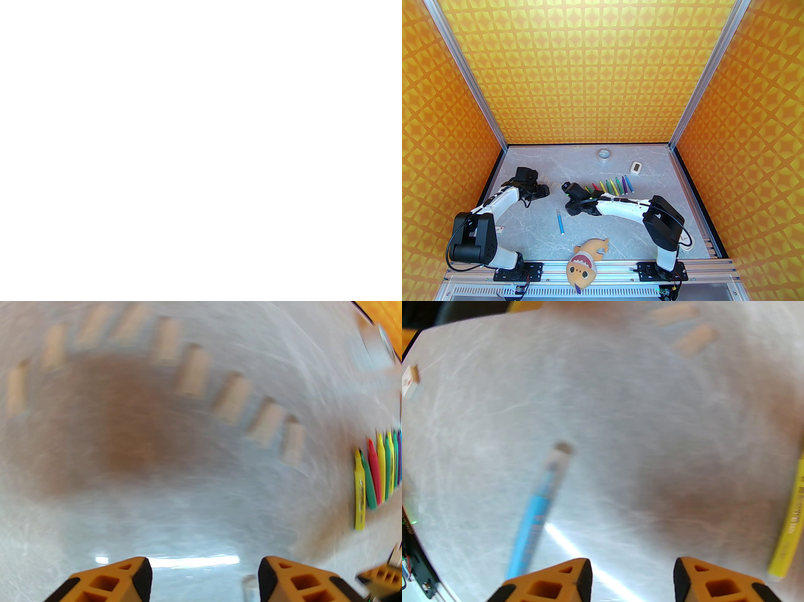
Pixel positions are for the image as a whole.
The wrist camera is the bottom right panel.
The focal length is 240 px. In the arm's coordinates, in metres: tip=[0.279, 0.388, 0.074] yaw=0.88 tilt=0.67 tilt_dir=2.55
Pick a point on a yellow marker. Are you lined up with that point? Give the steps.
Yellow marker: at (798, 511)
Where the gripper would land, going straight down: (637, 532)
Error right in the image ~ 0.123 m
Error up in the image ~ 0.006 m
Image right, in the arm's axes = (cos(yaw), sin(yaw)) = (cos(0.88), sin(0.88)) = (0.637, 0.771)
Image up, in the arm's axes = (-sin(yaw), cos(yaw)) = (-0.771, 0.637)
Move = error right * image right + error up * image up = 0.123 * (0.637, 0.771) + 0.006 * (-0.771, 0.637) = (0.074, 0.099) m
Goal = tip + move = (0.279, 0.388) + (0.074, 0.099) = (0.353, 0.487) m
Length of the move = sqrt(0.074**2 + 0.099**2) = 0.124 m
Lined up (within 0.02 m)? 0.124 >= 0.02, so no
